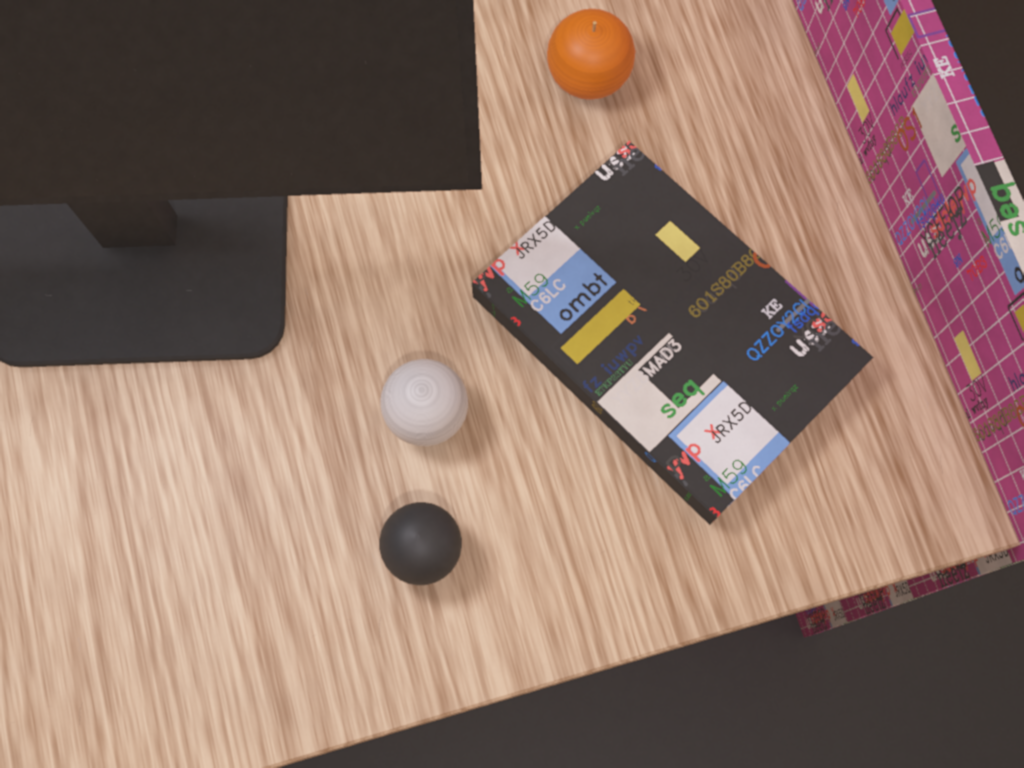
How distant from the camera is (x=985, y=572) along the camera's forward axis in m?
0.895

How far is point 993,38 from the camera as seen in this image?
1698 mm

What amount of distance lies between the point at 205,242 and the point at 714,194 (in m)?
0.393

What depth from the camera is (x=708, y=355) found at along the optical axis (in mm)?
836

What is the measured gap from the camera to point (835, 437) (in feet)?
2.782

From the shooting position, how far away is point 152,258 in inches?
34.53

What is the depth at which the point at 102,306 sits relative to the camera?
2.840 ft

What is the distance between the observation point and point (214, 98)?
2.188 feet

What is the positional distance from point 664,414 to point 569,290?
0.115 metres

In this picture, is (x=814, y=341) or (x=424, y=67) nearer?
(x=424, y=67)

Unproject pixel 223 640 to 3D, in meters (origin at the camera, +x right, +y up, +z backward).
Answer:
(-0.199, -0.177, -0.804)

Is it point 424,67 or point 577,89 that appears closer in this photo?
point 424,67

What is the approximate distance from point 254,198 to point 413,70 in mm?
285

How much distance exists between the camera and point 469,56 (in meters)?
0.637

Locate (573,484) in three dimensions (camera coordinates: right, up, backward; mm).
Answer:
(44, -72, -837)

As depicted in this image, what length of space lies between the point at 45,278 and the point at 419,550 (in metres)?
0.361

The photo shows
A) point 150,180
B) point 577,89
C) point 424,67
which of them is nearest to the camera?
point 424,67
